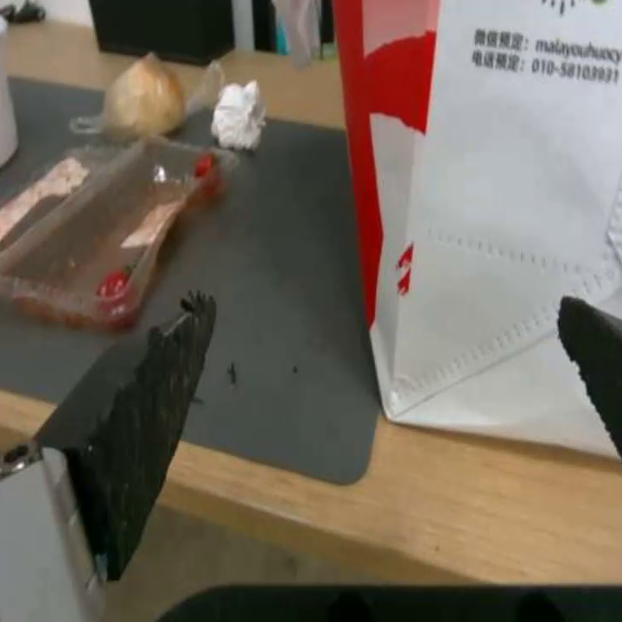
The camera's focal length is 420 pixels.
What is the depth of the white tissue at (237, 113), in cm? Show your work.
True span ≈ 5.9 cm
Opposite edges: (213, 113), (264, 115)
Apparent span = √((264 - 213)² + (115 - 113)²) = 51 px
Depth = focal length × true span / apparent span = 420 × 5.9 / 51 = 48.6 cm
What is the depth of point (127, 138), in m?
0.481
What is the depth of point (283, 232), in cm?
39.3
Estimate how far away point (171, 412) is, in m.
0.099
